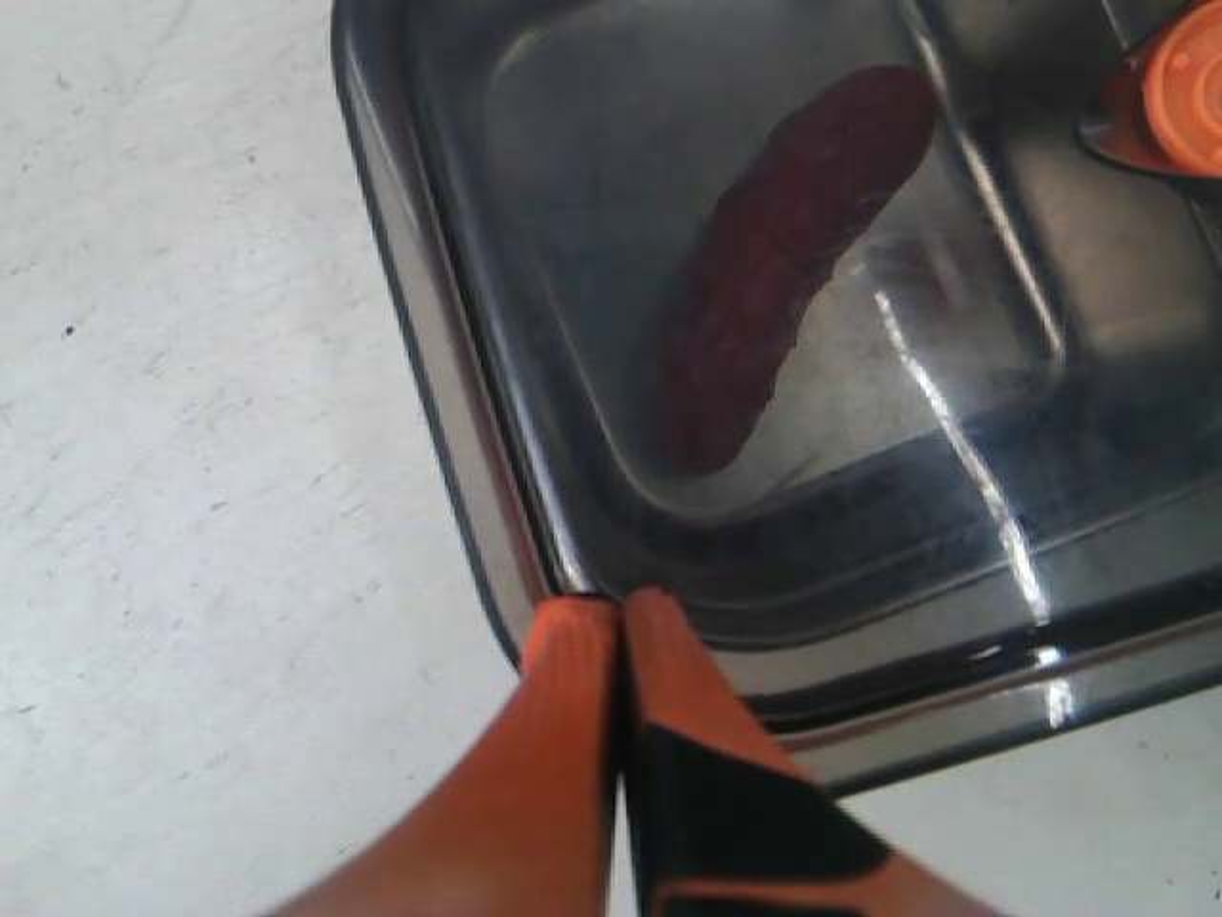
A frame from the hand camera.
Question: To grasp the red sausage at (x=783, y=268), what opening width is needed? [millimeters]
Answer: 28 millimeters.

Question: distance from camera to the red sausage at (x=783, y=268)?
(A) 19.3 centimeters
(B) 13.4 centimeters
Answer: A

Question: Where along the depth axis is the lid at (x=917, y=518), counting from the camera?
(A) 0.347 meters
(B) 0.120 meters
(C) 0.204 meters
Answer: C

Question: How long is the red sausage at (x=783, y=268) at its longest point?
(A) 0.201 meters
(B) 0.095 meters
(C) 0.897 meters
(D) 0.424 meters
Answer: B

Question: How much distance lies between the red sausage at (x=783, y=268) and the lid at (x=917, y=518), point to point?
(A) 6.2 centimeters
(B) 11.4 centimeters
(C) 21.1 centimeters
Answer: A

